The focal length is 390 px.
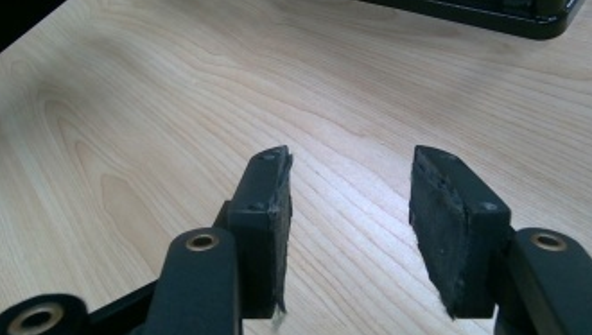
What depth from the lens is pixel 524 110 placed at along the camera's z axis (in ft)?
0.648

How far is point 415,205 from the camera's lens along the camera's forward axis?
0.349 ft

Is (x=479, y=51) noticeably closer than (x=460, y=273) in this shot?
No

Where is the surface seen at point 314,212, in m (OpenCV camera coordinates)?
(0.011, 0.024, 0.213)

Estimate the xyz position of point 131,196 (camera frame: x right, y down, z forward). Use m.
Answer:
(-0.111, 0.019, 0.273)

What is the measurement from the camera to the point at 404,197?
19.8 cm

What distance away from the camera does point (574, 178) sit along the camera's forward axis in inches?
6.75

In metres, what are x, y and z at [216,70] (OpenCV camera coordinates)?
(-0.063, -0.077, 0.312)

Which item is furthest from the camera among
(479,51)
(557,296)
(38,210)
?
(38,210)

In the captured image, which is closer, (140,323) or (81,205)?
(140,323)

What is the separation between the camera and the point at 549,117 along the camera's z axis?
7.50 inches

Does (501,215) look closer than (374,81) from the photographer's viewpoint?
Yes

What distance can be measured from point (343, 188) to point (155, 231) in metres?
0.122

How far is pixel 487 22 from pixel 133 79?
0.286 meters

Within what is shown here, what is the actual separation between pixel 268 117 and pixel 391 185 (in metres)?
0.102

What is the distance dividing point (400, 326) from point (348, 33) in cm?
20.0

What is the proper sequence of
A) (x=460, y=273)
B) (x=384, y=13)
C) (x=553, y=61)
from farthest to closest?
(x=384, y=13) → (x=553, y=61) → (x=460, y=273)

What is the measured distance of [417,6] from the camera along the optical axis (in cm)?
26.0

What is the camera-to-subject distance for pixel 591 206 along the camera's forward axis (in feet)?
0.535

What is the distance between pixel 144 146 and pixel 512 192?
0.809 feet

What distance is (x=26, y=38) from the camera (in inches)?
18.98

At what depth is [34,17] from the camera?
517mm

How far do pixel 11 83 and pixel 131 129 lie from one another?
222 mm
